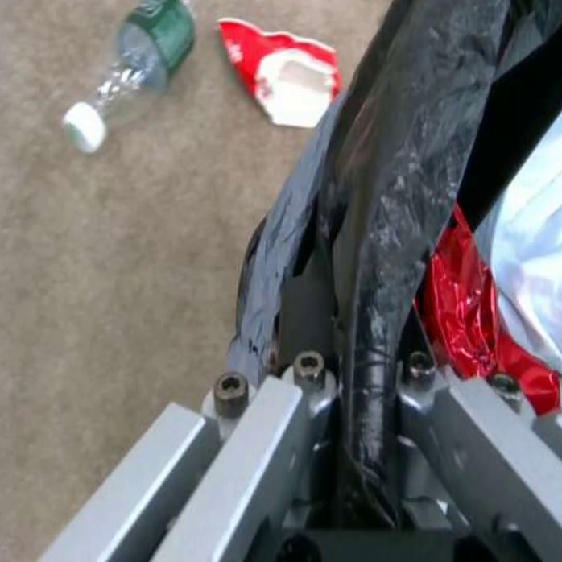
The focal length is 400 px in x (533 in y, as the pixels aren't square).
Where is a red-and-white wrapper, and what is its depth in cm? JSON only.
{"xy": [283, 69], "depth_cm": 47.8}
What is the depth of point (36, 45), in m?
0.39
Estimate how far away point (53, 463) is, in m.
0.32
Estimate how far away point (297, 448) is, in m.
0.08
